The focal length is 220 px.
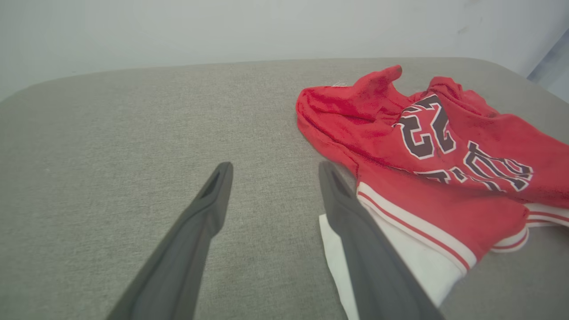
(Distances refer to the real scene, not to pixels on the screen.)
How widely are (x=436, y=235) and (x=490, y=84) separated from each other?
43.5 centimetres

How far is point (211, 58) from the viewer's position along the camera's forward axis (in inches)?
22.59

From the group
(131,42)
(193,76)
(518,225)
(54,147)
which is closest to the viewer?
(518,225)

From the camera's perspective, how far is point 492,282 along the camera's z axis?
0.592 ft

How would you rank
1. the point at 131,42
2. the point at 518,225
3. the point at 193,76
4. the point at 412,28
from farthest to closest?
the point at 412,28, the point at 131,42, the point at 193,76, the point at 518,225

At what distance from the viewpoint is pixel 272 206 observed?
0.21 meters

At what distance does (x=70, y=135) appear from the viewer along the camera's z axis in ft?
0.84

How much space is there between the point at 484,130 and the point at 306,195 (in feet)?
0.78

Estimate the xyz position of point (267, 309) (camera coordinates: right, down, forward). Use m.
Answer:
(-0.010, 0.116, 0.159)

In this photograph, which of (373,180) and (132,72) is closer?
(373,180)

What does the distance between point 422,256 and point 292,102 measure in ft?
0.77

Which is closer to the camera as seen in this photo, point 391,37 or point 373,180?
point 373,180

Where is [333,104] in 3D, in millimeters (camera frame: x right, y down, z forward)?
(65, -61, 275)

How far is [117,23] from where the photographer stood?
47.8 cm

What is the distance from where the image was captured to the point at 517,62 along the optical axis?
0.80 m

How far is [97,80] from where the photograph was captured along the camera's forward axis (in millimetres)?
358

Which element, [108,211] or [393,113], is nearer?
[108,211]

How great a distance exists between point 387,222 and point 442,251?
4.6cm

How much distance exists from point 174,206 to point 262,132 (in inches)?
4.99

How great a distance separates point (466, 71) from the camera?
1.503 feet

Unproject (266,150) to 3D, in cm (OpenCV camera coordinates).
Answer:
(-1.7, -0.3, 24.9)

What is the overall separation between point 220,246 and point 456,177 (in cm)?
23.0

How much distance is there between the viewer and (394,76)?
0.27 metres
